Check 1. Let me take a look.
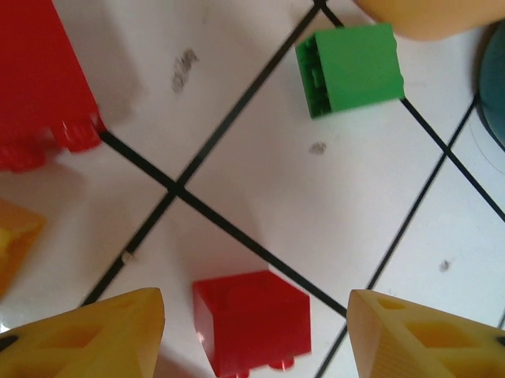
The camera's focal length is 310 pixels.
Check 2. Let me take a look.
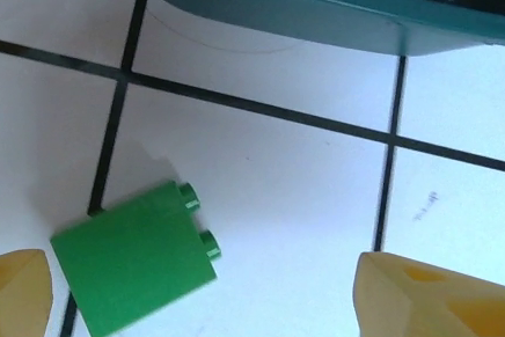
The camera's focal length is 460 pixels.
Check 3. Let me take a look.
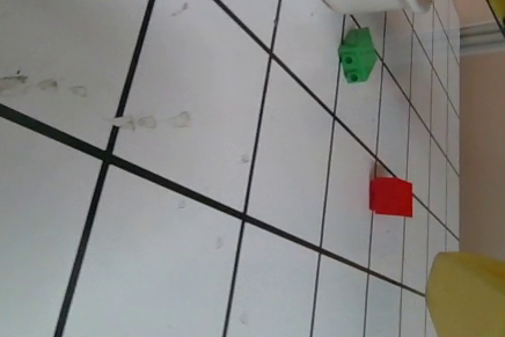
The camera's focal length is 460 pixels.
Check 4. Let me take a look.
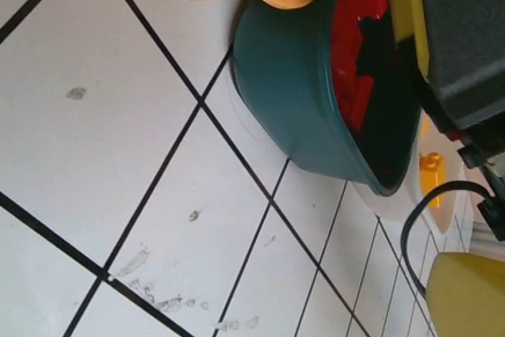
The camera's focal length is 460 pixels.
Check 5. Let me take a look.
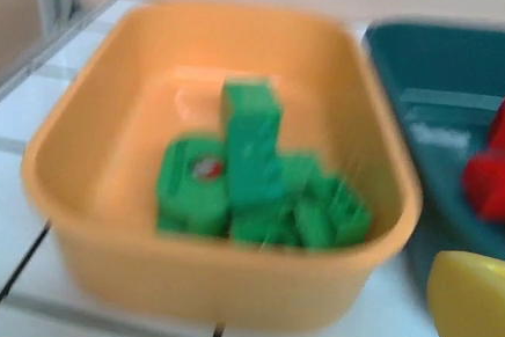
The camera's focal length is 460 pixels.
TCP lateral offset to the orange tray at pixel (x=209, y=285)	right by 4 mm
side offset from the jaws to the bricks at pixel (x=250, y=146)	right by 26 mm
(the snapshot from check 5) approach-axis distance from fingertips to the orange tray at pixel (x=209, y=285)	55 mm
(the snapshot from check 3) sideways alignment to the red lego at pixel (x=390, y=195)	right by 164 mm
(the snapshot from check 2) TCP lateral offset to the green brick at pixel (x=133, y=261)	left by 19 mm
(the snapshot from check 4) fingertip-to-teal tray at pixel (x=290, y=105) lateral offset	right by 49 mm
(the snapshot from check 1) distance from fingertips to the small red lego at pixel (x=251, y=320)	5 mm
